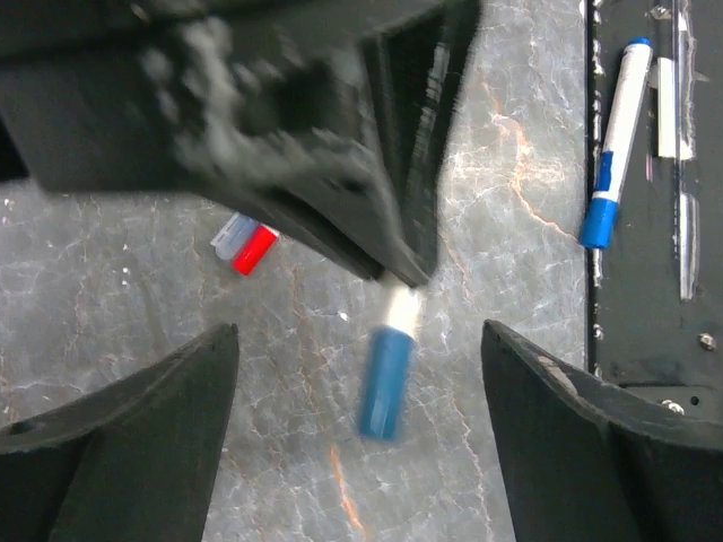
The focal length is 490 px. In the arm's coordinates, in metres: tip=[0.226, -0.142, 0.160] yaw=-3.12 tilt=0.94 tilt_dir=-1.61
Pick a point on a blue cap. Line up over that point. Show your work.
Blue cap: at (601, 215)
Spot straight below the gripper: (358, 333)
Offset right in the image ≈ 0.166 m
Offset up in the image ≈ 0.062 m
Image right, in the arm's axes = (cos(yaw), sin(yaw)) = (cos(-3.12), sin(-3.12)) = (-1.000, -0.022)
Image up, in the arm's axes = (-sin(yaw), cos(yaw)) = (0.022, -1.000)
Move = offset right · image right + offset up · image up = 0.166 · (-1.000, -0.022) + 0.062 · (0.022, -1.000) = (-0.165, -0.066) m
New position = tip + move = (0.226, -0.142) + (-0.165, -0.066) = (0.061, -0.208) m
Distance to move = √((-0.165)² + (-0.066)²) = 0.178 m
Lined up before the move (within 0.02 m)? 0.178 ≥ 0.02, so no
